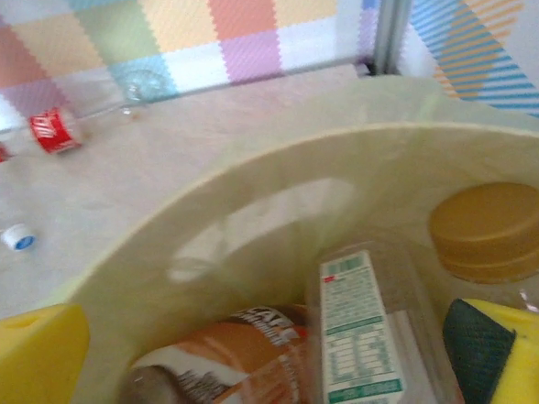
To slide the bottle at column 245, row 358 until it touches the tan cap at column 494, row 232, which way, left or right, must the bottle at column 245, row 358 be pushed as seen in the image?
right

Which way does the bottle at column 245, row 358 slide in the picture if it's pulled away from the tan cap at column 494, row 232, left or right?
left

